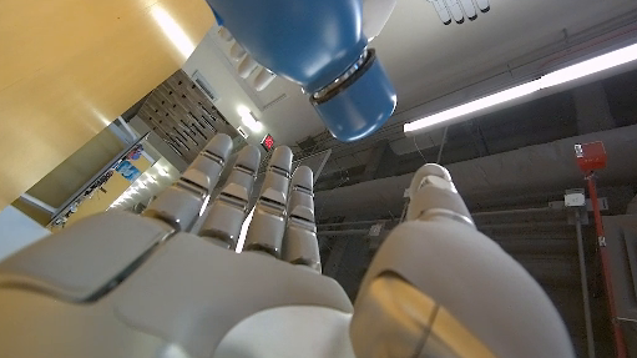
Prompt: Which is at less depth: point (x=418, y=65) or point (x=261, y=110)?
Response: point (x=418, y=65)

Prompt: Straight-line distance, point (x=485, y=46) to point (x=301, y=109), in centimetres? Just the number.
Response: 254

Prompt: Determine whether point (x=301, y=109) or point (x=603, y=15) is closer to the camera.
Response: point (x=603, y=15)

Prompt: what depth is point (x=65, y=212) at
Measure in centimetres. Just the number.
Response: 274

